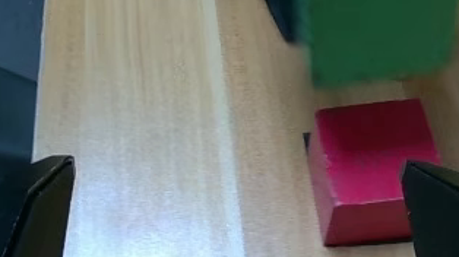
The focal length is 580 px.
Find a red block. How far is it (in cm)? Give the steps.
Pixel: (361, 146)
Edges: (367, 104), (383, 240)
Apparent size = sqrt((383 - 367)^2 + (240 - 104)^2) = 137 px
Physical size ≈ 5.3 cm
Distance from the camera = focal length * physical size / apparent size = 580 * 5.3 / 137 = 22.4 cm
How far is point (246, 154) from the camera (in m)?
0.254
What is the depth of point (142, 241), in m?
0.238
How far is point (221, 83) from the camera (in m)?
0.274
